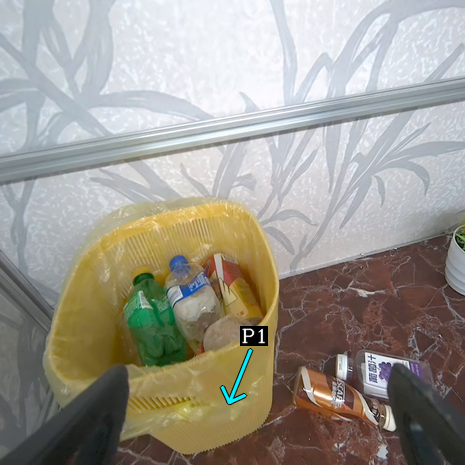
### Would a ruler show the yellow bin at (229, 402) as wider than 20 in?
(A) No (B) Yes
(A)

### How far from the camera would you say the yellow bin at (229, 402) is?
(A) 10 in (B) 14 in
(A)

